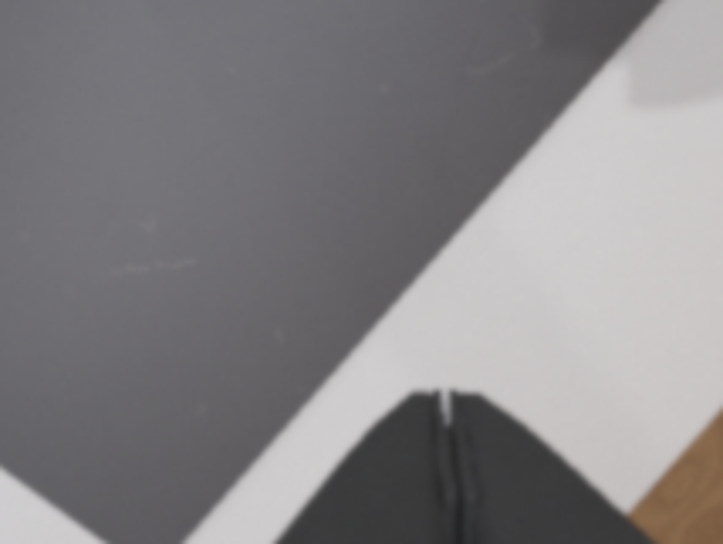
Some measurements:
1. Check whether the spot at (184,52) lies at a greater depth than the spot at (717,484).
A. Yes
B. No
B
2. Camera-to-spot at (69,451) range?
A. 5.5 inches
B. 11.7 inches
B
3. Tell me the distance between the camera and the spot at (32,322).
A. 11.2 inches
B. 20.9 inches
C. 39.2 inches
A
